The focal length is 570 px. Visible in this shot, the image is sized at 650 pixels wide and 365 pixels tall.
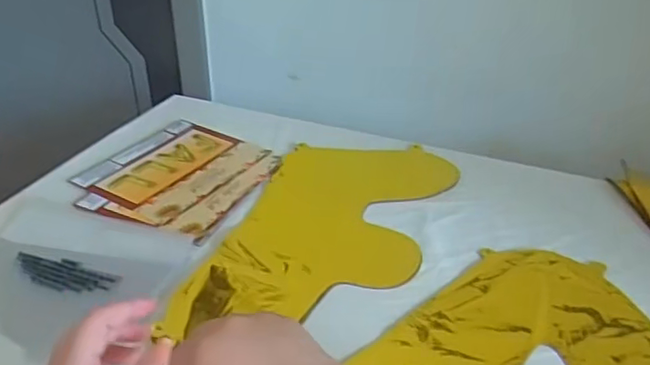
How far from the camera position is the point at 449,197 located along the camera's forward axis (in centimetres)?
66.8

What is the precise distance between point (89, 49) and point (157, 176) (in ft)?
2.134

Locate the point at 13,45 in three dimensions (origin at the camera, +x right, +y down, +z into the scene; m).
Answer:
(-0.669, -0.295, 1.229)

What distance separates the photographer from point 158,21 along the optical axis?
104.9 cm

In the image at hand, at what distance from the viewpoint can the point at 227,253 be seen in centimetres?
56.5

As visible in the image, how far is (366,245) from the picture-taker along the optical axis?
23.33 inches

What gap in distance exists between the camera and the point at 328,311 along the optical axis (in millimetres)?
510

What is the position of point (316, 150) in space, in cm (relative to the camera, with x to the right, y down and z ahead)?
(-1.1, -4.2, 74.9)

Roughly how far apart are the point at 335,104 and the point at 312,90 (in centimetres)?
6.1

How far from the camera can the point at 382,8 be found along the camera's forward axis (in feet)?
3.967

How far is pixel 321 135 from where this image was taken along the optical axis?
0.772m

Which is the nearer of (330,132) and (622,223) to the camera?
(622,223)

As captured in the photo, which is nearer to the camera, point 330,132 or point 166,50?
point 330,132

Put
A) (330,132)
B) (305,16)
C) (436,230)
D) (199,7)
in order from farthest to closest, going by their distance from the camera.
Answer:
(305,16)
(199,7)
(330,132)
(436,230)

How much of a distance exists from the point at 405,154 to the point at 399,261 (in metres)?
0.211

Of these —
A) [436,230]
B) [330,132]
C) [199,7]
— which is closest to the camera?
[436,230]

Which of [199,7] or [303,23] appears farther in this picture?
[303,23]

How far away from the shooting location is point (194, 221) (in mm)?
618

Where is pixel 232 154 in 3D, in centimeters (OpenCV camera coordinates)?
(-11.9, -3.6, 73.4)

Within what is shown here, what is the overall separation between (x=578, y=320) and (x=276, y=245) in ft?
0.953

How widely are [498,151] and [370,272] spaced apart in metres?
0.681

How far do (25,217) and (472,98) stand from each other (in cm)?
86.0

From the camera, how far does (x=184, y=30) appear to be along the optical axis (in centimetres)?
103.2
